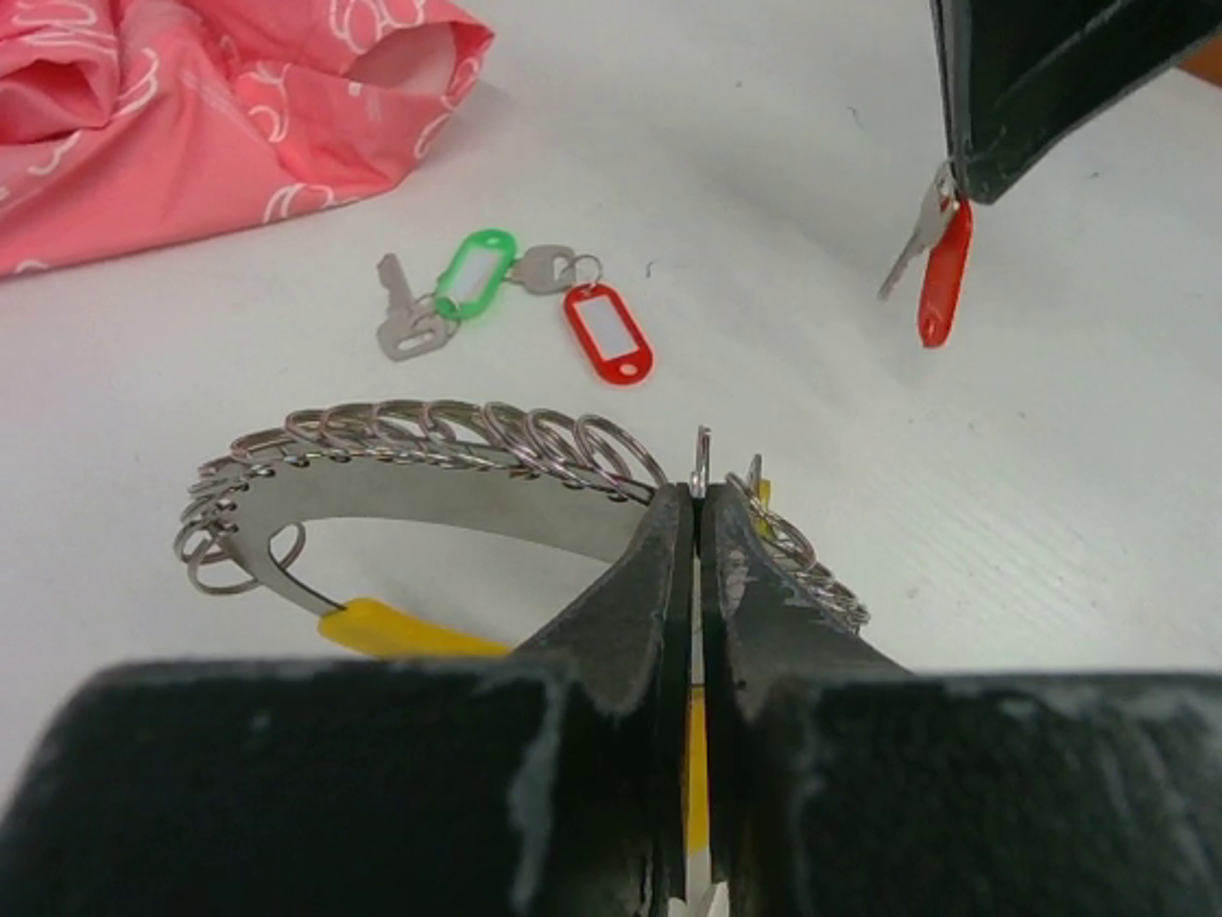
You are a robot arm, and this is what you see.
camera frame: the location of the green tag at 476,271 relative to the red tag at 618,350, as left/right, up/down, forward/back distances?
left: 5.7cm, up: 3.1cm and forward: 1.7cm

Is the red tag at 618,350 too wide for a 5cm grip?
no

